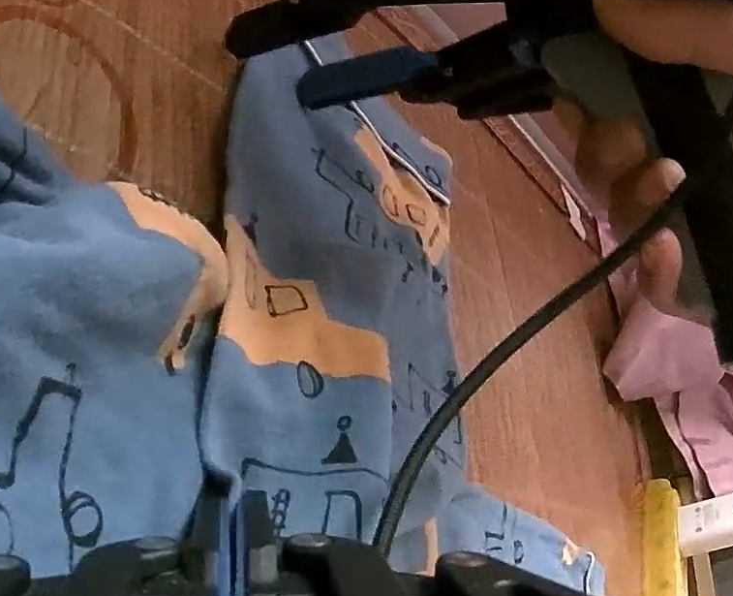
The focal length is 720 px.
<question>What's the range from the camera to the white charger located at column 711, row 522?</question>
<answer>about 0.555 metres</answer>
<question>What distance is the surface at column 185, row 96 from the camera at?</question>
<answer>about 0.226 metres</answer>
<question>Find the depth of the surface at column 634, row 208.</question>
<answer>about 0.193 metres</answer>
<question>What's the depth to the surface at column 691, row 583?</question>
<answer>about 0.634 metres</answer>
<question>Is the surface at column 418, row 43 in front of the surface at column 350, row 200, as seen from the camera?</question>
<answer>no</answer>
